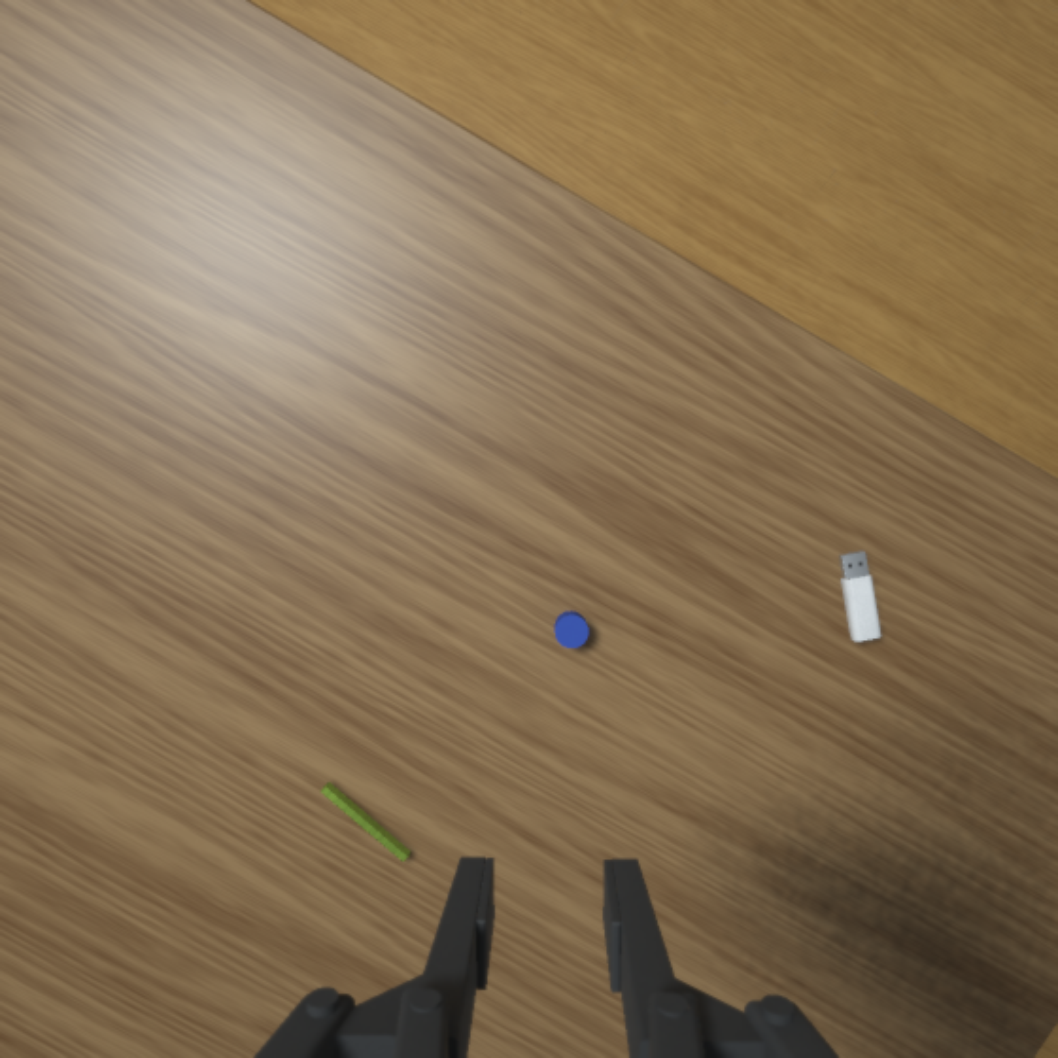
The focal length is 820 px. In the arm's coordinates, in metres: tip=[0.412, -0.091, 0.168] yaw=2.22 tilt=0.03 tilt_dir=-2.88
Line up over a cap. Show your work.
Cap: at (571, 630)
Spot straight below the gripper: (543, 635)
Offset right in the image ≈ 0.013 m
Offset up in the image ≈ 0.005 m
Image right, in the arm's axes = (cos(yaw), sin(yaw)) = (cos(2.22), sin(2.22)) = (-0.605, 0.797)
Image up, in the arm's axes = (-sin(yaw), cos(yaw)) = (-0.797, -0.605)
Move = offset right × image right + offset up × image up = 0.013 × (-0.605, 0.797) + 0.005 × (-0.797, -0.605) = (-0.012, 0.007) m
New position = tip + move = (0.412, -0.091) + (-0.012, 0.007) = (0.400, -0.084) m
Length of the move = √((-0.012)² + 0.007²) = 0.014 m
Lined up to begin with (within 0.02 m)? 0.014 < 0.02, so yes
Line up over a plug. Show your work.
Plug: at (858, 597)
Spot straight below the gripper: (543, 635)
Offset right in the image ≈ 0.156 m
Offset up in the image ≈ 0.021 m
Image right, in the arm's axes = (cos(yaw), sin(yaw)) = (cos(2.22), sin(2.22)) = (-0.605, 0.797)
Image up, in the arm's axes = (-sin(yaw), cos(yaw)) = (-0.797, -0.605)
Move = offset right × image right + offset up × image up = 0.156 × (-0.605, 0.797) + 0.021 × (-0.797, -0.605) = (-0.111, 0.112) m
New position = tip + move = (0.412, -0.091) + (-0.111, 0.112) = (0.301, 0.021) m
Length of the move = √((-0.111)² + 0.112²) = 0.158 m
Lined up to begin with (within 0.02 m)? 0.158 ≥ 0.02, so no
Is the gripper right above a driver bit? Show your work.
Driver bit: at (365, 820)
Spot straight below the gripper: (543, 635)
Offset right in the image ≈ -0.092 m
Offset up in the image ≈ -0.095 m
Image right, in the arm's axes = (cos(yaw), sin(yaw)) = (cos(2.22), sin(2.22)) = (-0.605, 0.797)
Image up, in the arm's axes = (-sin(yaw), cos(yaw)) = (-0.797, -0.605)
Move = offset right × image right + offset up × image up = -0.092 × (-0.605, 0.797) + (-0.095) × (-0.797, -0.605) = (0.131, -0.016) m
New position = tip + move = (0.412, -0.091) + (0.131, -0.016) = (0.543, -0.107) m
Length of the move = √(0.131² + (-0.016)²) = 0.132 m
Lined up (within 0.02 m)? 0.132 ≥ 0.02, so no
